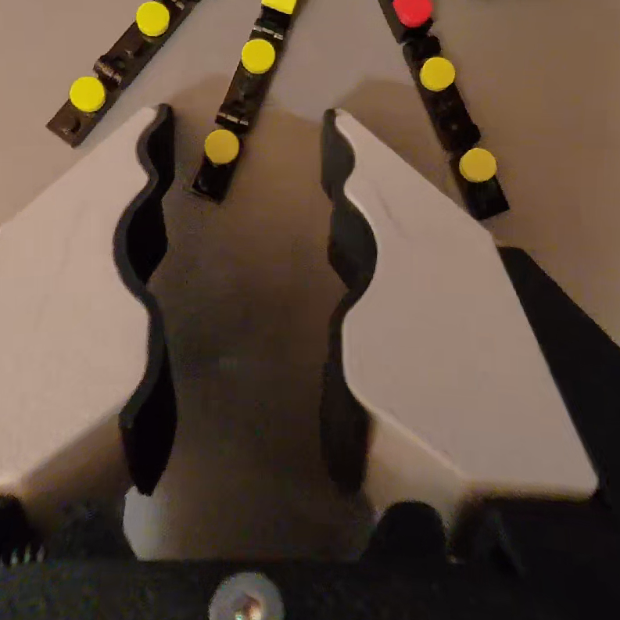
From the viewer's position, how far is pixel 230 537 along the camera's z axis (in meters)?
0.148

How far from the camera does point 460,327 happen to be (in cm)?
8.5

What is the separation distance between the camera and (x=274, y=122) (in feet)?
0.487

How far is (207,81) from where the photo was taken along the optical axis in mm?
147

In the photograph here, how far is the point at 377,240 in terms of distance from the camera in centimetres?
9.7

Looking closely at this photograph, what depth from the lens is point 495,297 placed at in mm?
90
